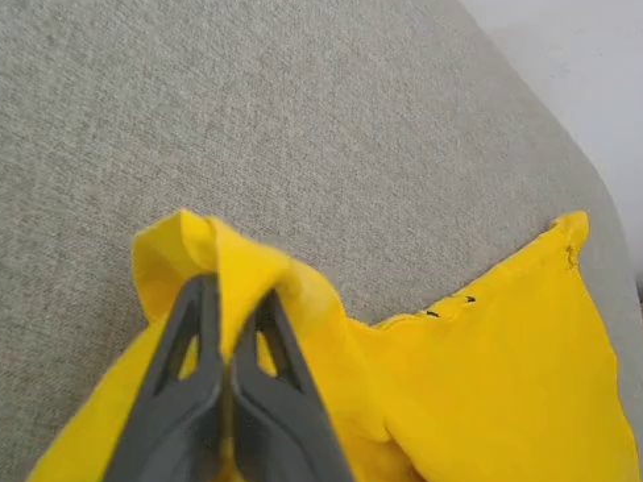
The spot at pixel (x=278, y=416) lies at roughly 7.5 cm from the camera.
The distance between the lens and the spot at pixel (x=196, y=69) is 20.5 cm.
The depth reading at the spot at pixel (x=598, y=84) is 76.1 cm.
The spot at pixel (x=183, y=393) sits 7.8 cm from the camera.
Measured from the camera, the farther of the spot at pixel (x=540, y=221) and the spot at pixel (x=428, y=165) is the spot at pixel (x=540, y=221).
